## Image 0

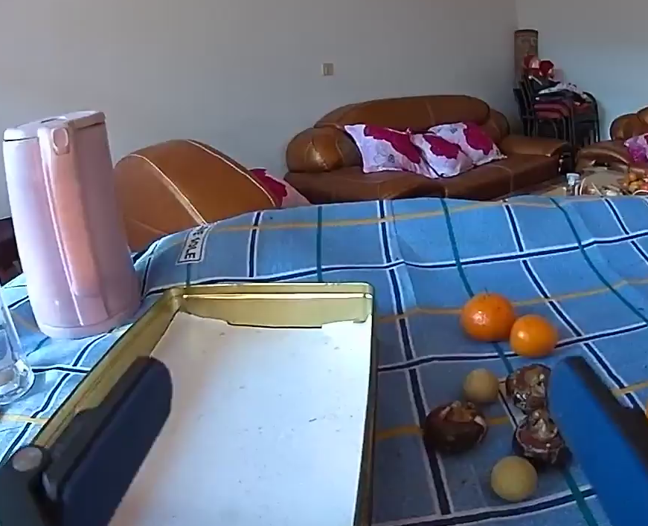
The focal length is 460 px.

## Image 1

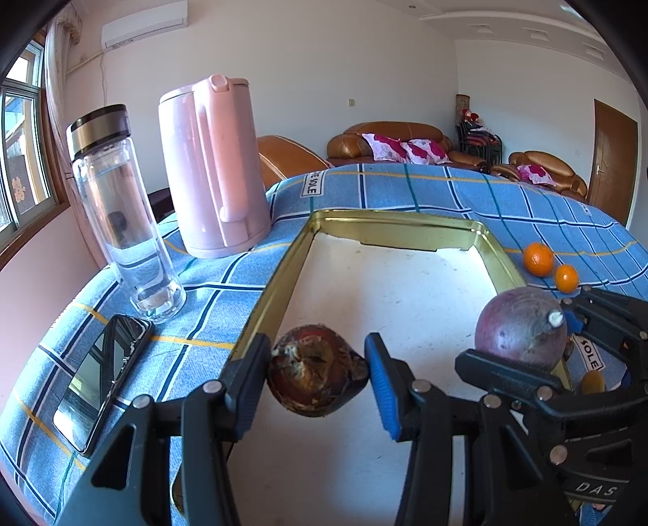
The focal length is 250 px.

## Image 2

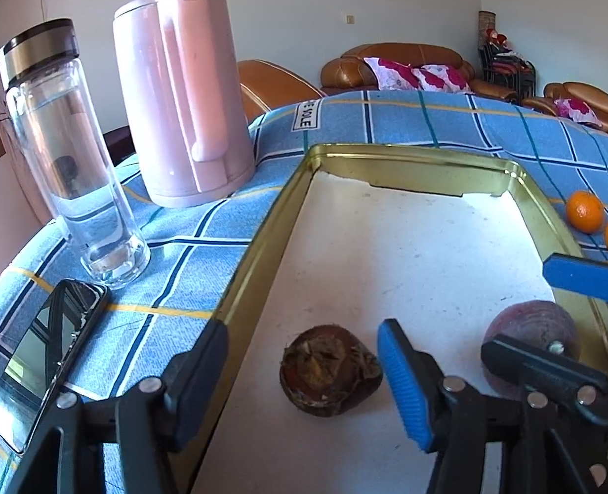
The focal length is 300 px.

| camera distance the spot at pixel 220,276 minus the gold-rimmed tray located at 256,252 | 5 cm |
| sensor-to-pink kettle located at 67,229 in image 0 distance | 36 cm |
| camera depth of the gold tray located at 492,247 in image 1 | 20 cm |
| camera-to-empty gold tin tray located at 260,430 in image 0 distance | 30 cm |
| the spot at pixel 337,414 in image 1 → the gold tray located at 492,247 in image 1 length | 21 cm |
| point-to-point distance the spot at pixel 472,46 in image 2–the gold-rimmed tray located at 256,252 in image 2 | 451 cm |
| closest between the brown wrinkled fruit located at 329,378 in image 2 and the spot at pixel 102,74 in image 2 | the brown wrinkled fruit located at 329,378 in image 2 |
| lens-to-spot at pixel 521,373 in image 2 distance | 8 cm |
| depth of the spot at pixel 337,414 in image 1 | 13 cm |
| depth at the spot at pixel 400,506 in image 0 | 23 cm |
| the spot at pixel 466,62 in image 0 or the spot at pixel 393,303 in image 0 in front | the spot at pixel 393,303 in image 0 |
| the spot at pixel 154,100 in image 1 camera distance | 137 cm |
